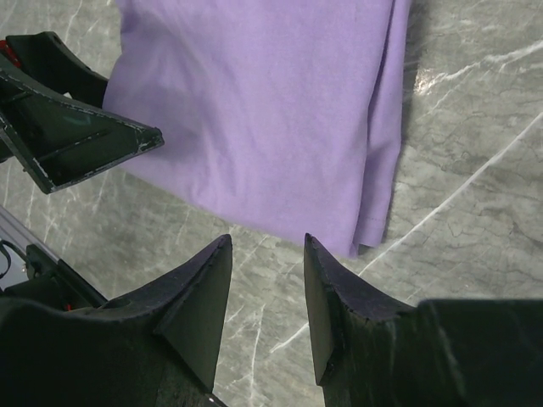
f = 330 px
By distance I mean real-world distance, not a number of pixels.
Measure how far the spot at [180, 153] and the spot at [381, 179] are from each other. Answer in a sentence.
I get 170 mm.
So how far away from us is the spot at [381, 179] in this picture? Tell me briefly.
Depth: 220 mm.
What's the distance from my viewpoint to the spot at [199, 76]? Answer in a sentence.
The spot at [199, 76] sits about 270 mm away.
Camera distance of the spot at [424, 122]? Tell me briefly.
Approximately 208 mm.
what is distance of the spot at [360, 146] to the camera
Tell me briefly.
Maybe 210 mm.
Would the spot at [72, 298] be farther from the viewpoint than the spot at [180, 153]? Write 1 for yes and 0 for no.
1
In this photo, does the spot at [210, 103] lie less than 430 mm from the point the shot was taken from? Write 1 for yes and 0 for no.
1
